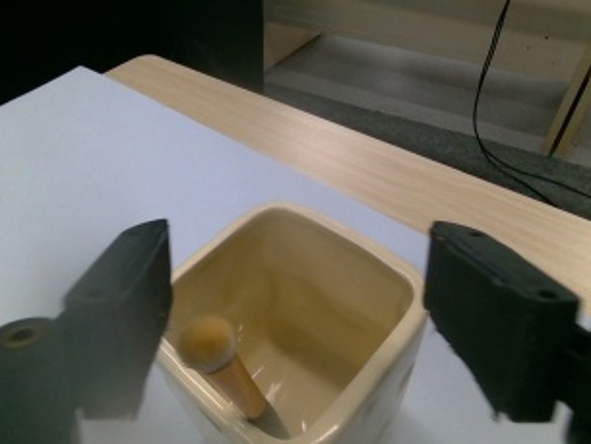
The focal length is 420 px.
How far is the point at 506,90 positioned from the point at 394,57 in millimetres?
493

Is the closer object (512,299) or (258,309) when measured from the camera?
(512,299)

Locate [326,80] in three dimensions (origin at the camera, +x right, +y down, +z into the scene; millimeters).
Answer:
(127, -597, 1793)

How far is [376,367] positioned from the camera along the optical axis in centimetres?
13.0

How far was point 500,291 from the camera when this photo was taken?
0.07 meters

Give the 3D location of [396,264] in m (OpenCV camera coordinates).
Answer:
(0.036, 0.015, 0.156)

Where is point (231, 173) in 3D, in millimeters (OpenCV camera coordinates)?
(-57, -43, 369)

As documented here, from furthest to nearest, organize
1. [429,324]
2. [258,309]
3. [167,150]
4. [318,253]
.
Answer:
[167,150], [429,324], [258,309], [318,253]

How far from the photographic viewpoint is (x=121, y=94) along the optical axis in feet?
1.57

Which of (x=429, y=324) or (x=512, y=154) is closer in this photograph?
(x=429, y=324)

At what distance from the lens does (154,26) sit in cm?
100.2

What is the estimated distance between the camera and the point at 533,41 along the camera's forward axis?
1.20 meters

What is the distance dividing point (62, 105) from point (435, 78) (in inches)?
61.40

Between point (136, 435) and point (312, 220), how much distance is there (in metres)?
0.16

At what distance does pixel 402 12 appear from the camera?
4.403 ft

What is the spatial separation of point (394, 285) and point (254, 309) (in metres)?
0.08

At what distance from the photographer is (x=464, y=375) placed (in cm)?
23.9

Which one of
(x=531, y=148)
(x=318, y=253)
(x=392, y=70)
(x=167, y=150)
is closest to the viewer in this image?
(x=318, y=253)

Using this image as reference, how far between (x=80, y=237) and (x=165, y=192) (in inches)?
3.07

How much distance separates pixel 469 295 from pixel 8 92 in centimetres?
98.8

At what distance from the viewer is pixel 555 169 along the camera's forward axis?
1360mm

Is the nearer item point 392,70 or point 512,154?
point 512,154

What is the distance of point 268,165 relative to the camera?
14.72 inches
